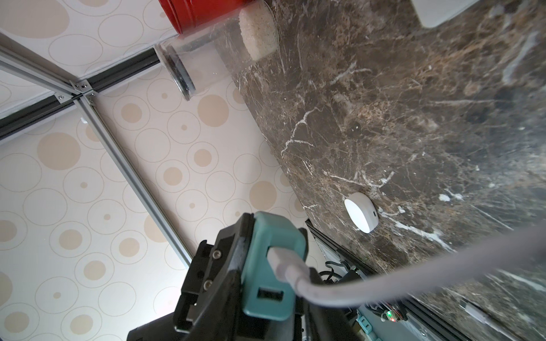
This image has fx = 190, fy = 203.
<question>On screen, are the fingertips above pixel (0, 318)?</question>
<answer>yes</answer>
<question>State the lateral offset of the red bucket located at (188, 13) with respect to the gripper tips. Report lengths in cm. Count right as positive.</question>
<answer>-10.3</answer>
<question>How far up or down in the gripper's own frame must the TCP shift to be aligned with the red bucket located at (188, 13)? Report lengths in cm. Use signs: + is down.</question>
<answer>-14.2</answer>
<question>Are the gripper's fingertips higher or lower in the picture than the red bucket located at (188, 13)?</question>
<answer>lower</answer>
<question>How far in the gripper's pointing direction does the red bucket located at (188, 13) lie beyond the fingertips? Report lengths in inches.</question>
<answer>8.6</answer>
